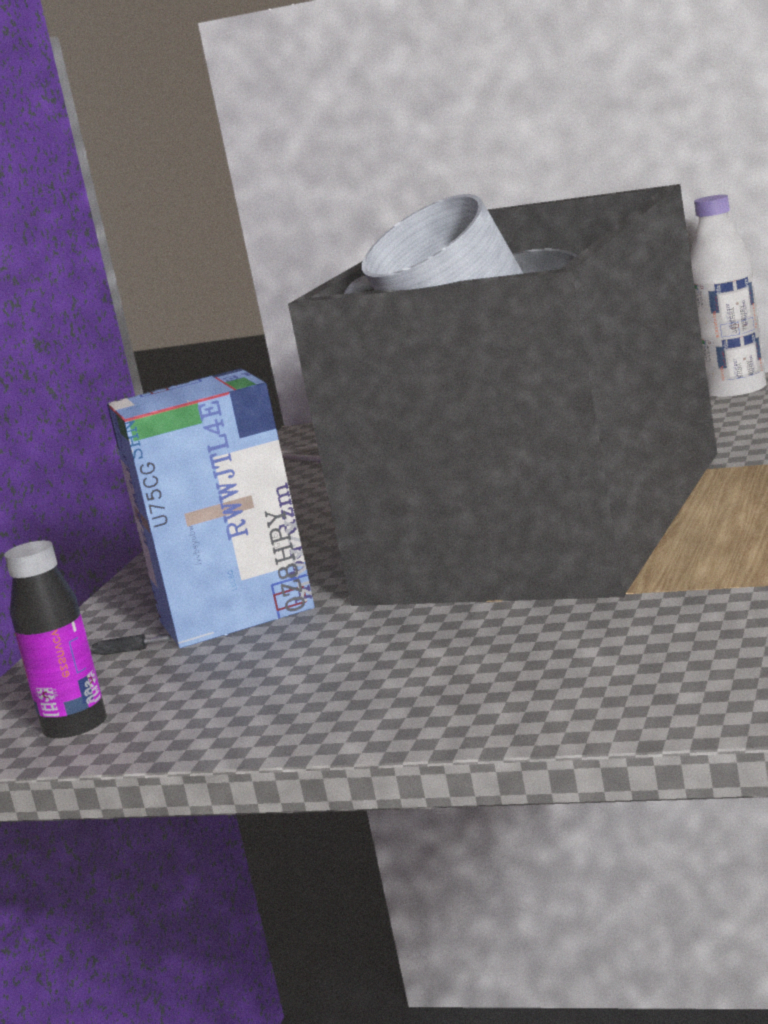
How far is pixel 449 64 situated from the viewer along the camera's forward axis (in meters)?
1.626

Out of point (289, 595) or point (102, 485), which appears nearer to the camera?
point (289, 595)

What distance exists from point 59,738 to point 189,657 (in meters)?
0.125

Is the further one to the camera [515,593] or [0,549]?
[0,549]

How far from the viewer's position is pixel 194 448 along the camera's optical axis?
1.178 metres

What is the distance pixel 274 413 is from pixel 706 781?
13.420ft

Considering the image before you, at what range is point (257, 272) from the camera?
5.746ft

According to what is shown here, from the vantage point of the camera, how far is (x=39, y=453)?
1.618m

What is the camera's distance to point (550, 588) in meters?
1.159

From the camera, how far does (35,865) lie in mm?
1548

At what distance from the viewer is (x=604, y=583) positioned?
3.750 ft

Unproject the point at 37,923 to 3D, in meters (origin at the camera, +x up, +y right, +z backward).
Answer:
(-0.367, -0.309, -1.543)

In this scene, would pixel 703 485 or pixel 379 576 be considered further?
pixel 703 485

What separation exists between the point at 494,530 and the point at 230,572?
0.622 ft

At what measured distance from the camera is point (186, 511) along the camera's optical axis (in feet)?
3.891

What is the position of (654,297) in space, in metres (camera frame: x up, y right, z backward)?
(0.155, 0.195, -1.249)

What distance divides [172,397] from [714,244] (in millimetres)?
566
